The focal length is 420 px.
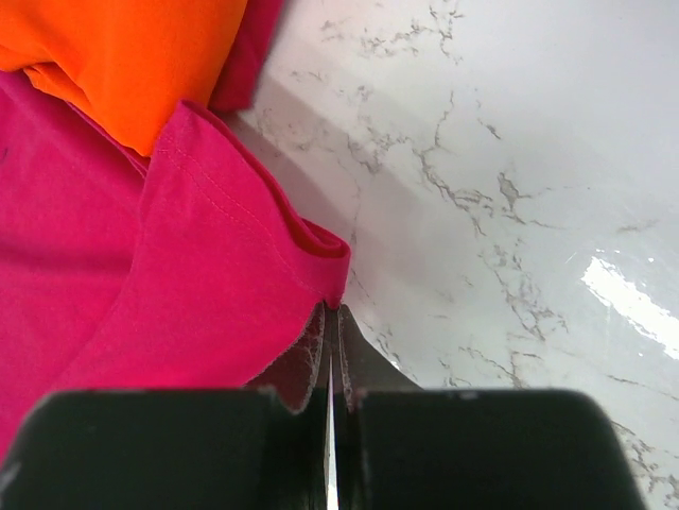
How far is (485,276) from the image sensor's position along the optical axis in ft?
0.498

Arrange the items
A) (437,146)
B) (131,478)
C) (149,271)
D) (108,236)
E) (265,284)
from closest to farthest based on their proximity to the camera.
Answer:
(131,478), (437,146), (265,284), (149,271), (108,236)

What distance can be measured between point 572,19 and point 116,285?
0.776 feet

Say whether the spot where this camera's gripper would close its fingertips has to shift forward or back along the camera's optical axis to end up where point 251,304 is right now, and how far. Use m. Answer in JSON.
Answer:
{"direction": "forward", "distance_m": 0.034}

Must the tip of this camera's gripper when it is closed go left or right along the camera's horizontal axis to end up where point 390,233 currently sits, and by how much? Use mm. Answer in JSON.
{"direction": "right", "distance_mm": 23}

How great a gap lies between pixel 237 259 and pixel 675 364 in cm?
16.4

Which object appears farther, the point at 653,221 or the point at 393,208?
the point at 393,208

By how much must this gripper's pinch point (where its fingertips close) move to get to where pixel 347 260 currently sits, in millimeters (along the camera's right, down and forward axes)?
(6, -19, 8)

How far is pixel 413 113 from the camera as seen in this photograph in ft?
0.529

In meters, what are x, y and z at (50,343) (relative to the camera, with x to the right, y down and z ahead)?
(-0.177, 0.054, 0.254)

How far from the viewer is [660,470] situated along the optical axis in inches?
5.18

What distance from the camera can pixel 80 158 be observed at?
22.8 centimetres

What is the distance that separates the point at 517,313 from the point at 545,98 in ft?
0.248

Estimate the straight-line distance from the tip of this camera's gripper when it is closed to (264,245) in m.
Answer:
0.047

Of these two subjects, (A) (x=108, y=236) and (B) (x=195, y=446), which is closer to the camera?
(B) (x=195, y=446)

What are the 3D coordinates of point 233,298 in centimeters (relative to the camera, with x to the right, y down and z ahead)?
(-4.7, 1.9, 18.7)

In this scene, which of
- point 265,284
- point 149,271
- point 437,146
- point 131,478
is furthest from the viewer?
point 149,271

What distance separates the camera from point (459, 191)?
0.508 ft

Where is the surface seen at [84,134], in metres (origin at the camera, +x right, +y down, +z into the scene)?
(-0.141, -0.067, 0.228)

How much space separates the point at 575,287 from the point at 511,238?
0.026 metres

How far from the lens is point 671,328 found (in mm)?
129

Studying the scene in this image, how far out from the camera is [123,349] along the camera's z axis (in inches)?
8.56

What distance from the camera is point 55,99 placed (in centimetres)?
23.5

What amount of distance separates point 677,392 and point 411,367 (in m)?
0.085

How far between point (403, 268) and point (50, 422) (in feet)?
0.463

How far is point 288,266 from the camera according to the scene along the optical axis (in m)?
0.170

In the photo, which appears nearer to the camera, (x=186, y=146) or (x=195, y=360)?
(x=186, y=146)
